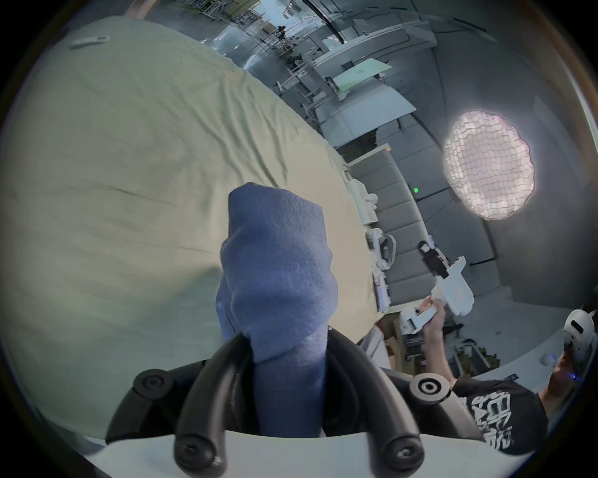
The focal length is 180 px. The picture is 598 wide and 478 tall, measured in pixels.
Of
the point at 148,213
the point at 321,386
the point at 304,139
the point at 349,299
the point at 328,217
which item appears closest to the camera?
the point at 321,386

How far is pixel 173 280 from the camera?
0.189 metres

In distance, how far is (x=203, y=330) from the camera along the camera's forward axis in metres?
0.195

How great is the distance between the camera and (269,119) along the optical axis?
0.559 m

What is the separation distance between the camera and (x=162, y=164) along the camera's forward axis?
0.213 m

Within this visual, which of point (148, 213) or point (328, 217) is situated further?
point (328, 217)

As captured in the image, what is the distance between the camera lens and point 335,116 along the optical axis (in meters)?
3.063

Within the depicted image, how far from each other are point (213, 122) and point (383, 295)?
3.528ft

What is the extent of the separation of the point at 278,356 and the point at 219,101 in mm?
573

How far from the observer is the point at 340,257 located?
0.610 m

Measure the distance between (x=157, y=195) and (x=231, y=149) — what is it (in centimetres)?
21.5

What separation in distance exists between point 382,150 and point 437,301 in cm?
122.1

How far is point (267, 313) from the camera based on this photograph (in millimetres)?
71

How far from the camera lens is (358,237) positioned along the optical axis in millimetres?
863

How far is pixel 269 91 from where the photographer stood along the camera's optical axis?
0.687 m

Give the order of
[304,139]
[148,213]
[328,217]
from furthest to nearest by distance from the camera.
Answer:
[304,139], [328,217], [148,213]

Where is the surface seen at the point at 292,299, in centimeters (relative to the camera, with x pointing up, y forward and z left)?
(-2.5, 7.2, 0.3)

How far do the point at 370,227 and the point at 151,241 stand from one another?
1.204m

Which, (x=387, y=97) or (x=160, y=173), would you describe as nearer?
(x=160, y=173)

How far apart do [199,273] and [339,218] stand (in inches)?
24.16

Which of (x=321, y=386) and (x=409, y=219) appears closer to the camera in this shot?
(x=321, y=386)

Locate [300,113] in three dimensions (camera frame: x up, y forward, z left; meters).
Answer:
(2.347, 2.734, -0.029)

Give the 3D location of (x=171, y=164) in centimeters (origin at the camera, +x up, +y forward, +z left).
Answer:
(12.5, 22.7, 21.1)
